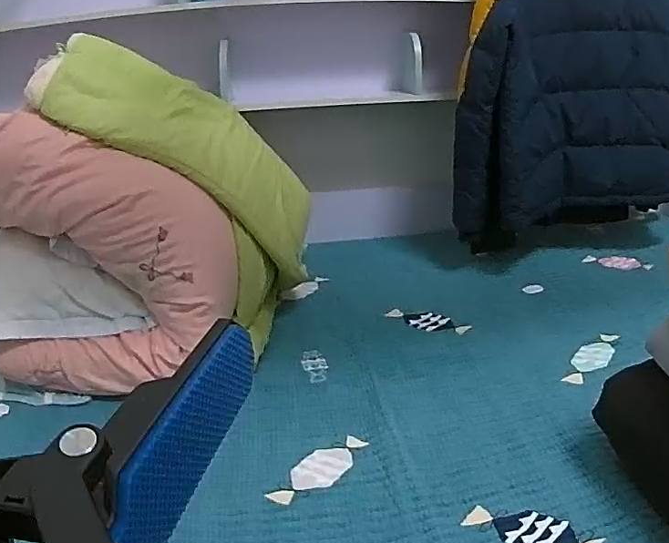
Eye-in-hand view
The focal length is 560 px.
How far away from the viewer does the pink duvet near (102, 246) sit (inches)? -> about 33 in
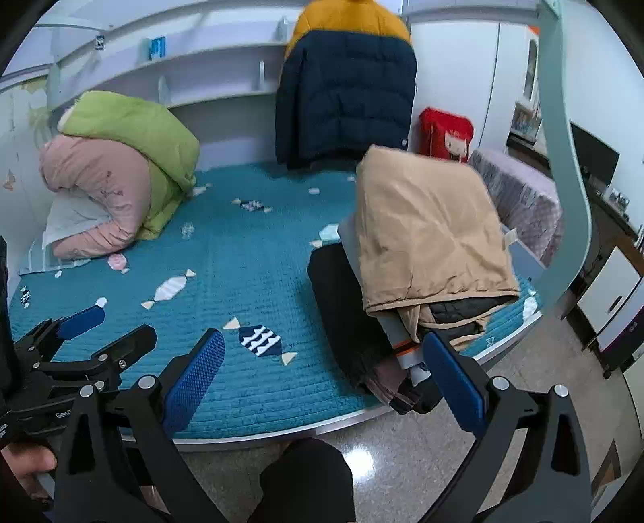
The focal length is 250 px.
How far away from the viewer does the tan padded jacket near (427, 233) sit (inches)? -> about 10 in
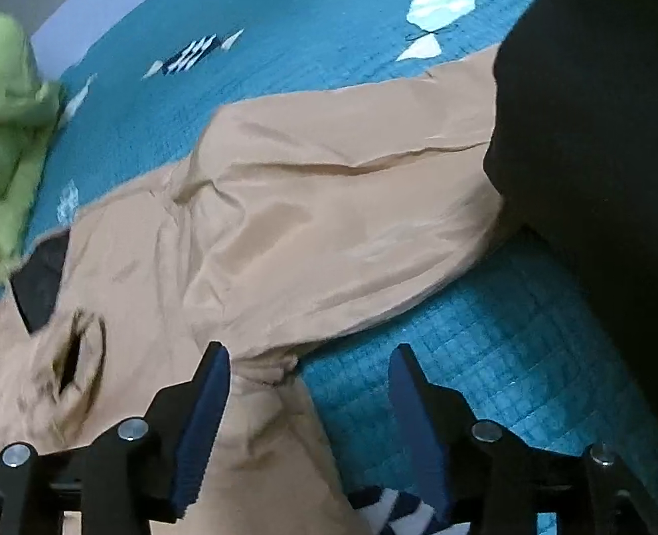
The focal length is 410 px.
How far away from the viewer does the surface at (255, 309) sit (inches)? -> about 8 in
